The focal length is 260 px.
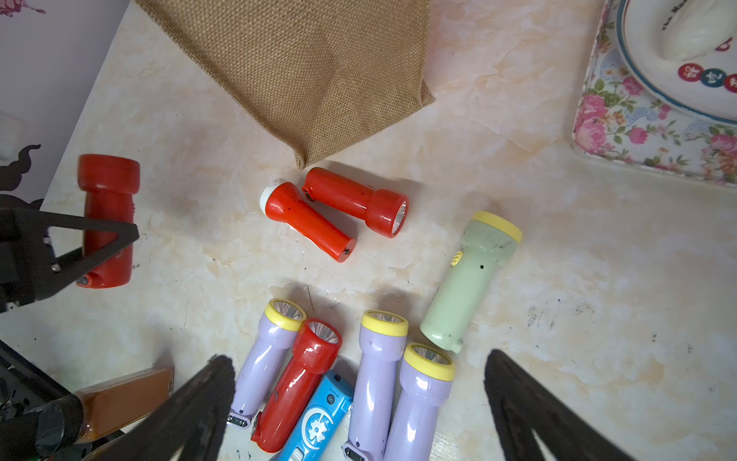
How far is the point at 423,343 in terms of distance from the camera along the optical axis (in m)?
0.266

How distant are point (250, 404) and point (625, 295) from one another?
37.5 centimetres

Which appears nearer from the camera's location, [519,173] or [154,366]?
[519,173]

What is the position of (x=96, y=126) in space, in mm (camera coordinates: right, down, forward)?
(-503, -169, 492)

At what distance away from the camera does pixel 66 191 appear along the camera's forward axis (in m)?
0.476

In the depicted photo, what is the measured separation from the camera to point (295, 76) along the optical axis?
226mm

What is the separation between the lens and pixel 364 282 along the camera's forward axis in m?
0.296

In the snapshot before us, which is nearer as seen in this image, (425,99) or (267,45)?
(267,45)

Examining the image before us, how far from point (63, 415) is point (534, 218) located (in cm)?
48.4

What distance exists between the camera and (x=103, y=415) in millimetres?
263

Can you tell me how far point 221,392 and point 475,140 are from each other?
30.8cm

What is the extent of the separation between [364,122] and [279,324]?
0.232m

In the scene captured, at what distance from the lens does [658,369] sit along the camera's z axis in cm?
21.5

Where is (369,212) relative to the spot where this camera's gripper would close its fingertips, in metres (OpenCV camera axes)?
(0.010, -0.060, 0.174)

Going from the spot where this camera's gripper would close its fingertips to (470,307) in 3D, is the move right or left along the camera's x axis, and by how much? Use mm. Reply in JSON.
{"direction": "right", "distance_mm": 100}

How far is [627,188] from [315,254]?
12.86 inches

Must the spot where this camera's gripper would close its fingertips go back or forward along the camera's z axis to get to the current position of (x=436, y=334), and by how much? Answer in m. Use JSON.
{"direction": "forward", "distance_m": 0.140}

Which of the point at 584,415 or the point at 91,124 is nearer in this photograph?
the point at 584,415

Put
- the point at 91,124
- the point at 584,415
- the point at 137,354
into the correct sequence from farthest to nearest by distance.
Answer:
the point at 91,124, the point at 137,354, the point at 584,415

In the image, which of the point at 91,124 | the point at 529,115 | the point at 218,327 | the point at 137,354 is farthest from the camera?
the point at 91,124

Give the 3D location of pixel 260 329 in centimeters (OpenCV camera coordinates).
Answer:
(-10.5, 10.7, 27.5)

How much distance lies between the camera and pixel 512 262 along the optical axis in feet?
0.854

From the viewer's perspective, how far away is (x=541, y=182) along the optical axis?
26.8 centimetres

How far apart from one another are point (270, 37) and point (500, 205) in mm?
257

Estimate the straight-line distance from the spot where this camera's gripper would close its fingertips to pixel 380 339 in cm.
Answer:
15.2

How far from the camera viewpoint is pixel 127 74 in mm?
499

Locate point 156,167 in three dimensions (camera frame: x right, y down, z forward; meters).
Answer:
(-0.334, -0.083, 0.424)
